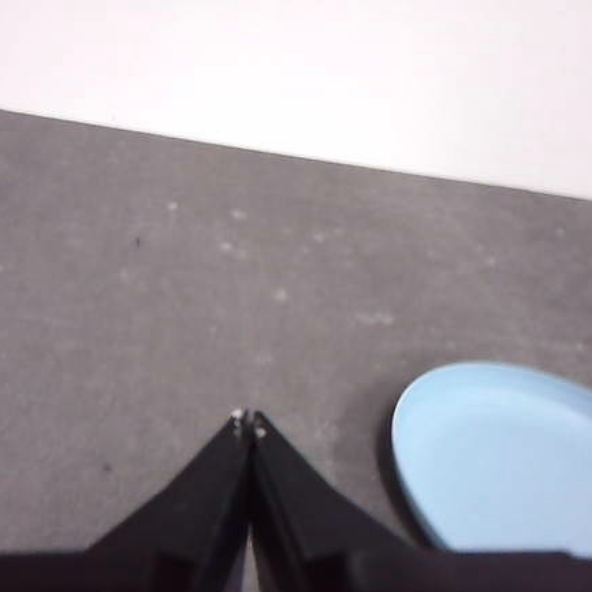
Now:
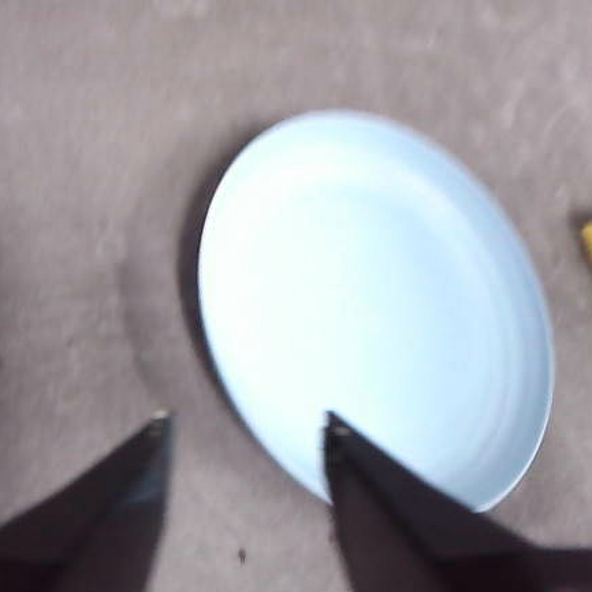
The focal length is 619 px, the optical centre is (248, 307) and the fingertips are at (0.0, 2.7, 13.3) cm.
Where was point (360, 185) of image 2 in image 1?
[531, 416]
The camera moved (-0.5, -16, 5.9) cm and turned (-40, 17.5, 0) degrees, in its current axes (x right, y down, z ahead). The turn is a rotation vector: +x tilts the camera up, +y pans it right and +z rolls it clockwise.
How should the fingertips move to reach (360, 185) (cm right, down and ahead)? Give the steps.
Match in image 1: (531, 416)
Lens distortion: small
Without the rotation = (531, 416) rotated by (40, -17.5, 0) degrees = (340, -43)
Parallax in y = -43 − 185 = -228 px
Pixels from centre = -43 − 307 = -350 px
Depth = (focal length × move down − pixels from centre × move ahead) ÷ parallax = (619 × (-16) − (-350) × 5.9) ÷ (-228) = (-9904 − (-2065)) ÷ (-228) = -7839 ÷ (-228) = 34.4 cm
Right of the camera = (x − centre x) × depth ÷ focal length = (360 − 248) × 34.4 ÷ 619 = 6.2 cm
Down from the camera = (y − centre y) × depth ÷ focal length = (185 − 307) × 34.4 ÷ 619 = -6.8 cm
Offset = (right, down, depth) − fingertips = (6.2, -6.8, 34.4) − (0.0, 2.7, 13.3) = (6.2, -9.5, 21.1) cm
Between the fingers? no
